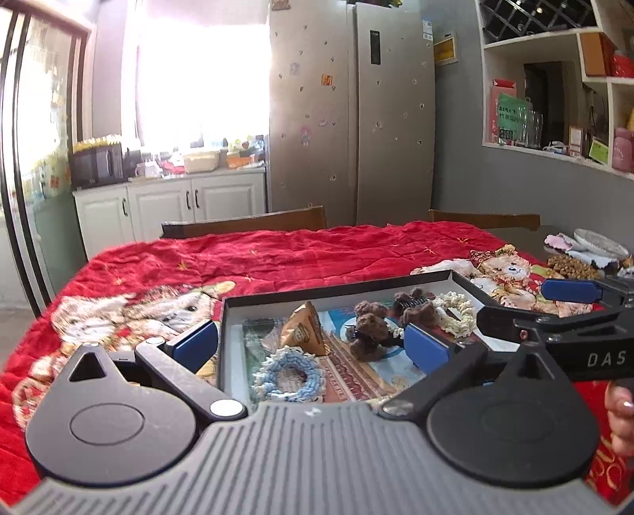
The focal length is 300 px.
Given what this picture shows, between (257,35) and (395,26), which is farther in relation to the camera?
(257,35)

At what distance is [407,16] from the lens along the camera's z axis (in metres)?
1.19

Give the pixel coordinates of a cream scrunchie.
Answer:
(458, 315)

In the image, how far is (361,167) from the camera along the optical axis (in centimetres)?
146.7

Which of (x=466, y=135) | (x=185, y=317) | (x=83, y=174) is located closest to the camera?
(x=185, y=317)

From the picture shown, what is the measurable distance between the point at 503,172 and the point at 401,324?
3.846 feet

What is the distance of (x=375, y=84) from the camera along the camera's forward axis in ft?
4.32

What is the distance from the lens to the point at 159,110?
6.100ft

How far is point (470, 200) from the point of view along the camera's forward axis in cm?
135.8

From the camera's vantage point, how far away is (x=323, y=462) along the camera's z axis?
44mm

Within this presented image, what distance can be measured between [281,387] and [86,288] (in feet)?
1.31

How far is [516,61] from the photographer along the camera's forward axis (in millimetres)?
1012

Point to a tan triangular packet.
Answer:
(305,329)

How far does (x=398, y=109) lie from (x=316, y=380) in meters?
1.50

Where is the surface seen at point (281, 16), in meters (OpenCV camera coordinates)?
(-0.160, -1.156, 1.100)

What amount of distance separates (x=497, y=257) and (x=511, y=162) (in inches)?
32.71

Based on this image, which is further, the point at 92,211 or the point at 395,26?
the point at 92,211

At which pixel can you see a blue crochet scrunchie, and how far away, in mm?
[289,374], 265 mm

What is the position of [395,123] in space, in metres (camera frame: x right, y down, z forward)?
(0.430, -0.677, 1.413)

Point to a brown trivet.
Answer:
(571,266)

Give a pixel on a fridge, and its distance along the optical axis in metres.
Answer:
(353,111), 1.355 metres

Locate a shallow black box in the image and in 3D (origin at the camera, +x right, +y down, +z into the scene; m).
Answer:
[340, 298], at (0.034, 0.059, 0.368)

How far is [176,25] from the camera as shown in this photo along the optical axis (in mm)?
1591
